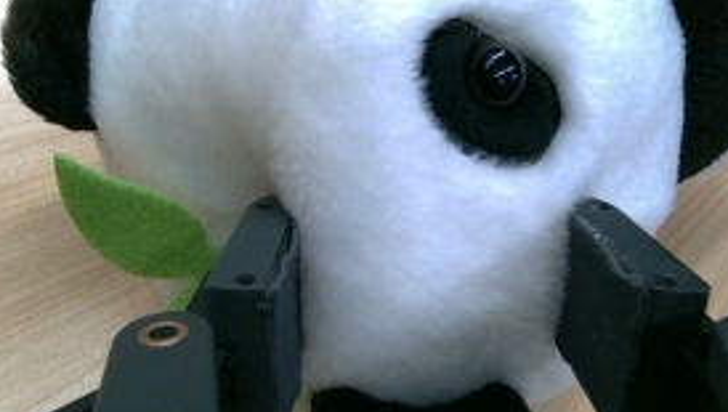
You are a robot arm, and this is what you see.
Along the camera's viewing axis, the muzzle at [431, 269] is 0.08 m out.
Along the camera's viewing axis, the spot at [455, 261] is 0.08 m out.
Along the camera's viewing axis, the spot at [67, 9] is 0.11 m out.
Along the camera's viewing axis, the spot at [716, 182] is 0.24 m out.
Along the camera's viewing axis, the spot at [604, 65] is 0.08 m out.
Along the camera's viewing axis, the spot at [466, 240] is 0.08 m out.
